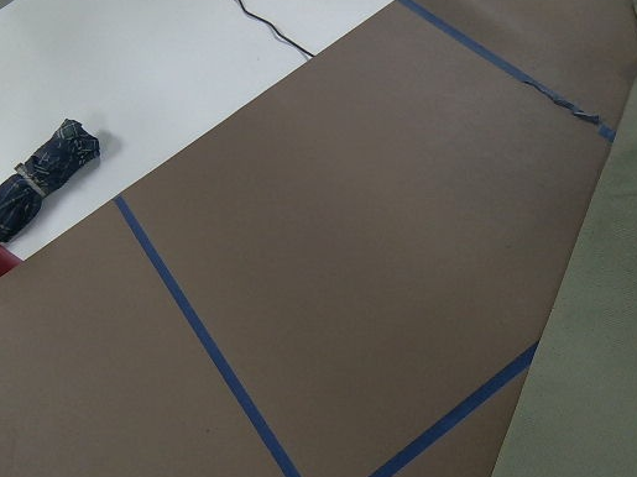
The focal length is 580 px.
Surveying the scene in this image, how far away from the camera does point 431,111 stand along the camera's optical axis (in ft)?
1.927

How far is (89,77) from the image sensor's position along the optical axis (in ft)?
2.972

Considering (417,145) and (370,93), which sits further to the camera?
(370,93)

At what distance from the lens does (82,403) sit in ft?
1.670

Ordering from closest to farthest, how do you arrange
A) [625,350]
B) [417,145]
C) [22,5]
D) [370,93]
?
[625,350], [417,145], [370,93], [22,5]

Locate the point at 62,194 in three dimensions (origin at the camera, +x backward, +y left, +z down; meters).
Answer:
(-0.790, 0.356, -0.061)

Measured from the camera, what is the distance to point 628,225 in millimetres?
483

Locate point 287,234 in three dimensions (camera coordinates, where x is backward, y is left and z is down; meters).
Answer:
(-0.552, 0.030, -0.004)

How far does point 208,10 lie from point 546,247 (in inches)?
26.70

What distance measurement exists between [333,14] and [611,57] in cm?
41.2

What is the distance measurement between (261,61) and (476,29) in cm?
32.6

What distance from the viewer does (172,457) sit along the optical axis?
467 mm

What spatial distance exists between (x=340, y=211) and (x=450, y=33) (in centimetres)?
24.5

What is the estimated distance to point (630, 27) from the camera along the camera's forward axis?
0.584 metres

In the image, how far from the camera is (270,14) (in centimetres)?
88.3

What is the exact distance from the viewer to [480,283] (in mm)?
486

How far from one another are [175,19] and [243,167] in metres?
0.455

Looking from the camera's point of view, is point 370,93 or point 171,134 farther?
point 171,134

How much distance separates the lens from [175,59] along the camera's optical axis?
2.886ft

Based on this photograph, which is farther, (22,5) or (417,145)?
(22,5)

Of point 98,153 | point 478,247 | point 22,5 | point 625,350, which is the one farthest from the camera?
point 22,5

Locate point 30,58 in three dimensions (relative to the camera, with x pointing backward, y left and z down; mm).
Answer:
(-966, 490, -306)

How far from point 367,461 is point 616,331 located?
0.697 ft
